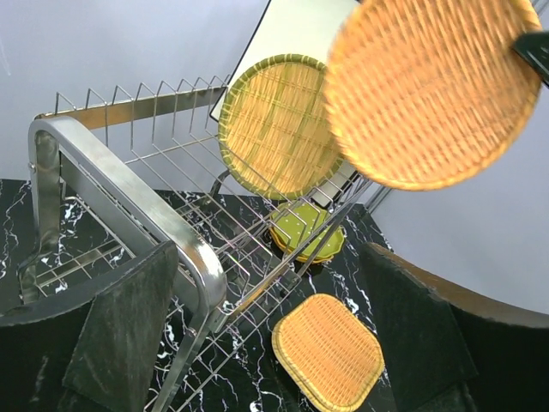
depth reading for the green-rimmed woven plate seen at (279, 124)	429 mm
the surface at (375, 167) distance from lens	300 mm
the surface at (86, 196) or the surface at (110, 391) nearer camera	the surface at (110, 391)
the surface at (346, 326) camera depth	703 mm
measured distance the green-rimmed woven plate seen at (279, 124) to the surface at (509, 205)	648 mm
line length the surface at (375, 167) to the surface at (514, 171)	661 mm
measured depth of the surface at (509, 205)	772 mm
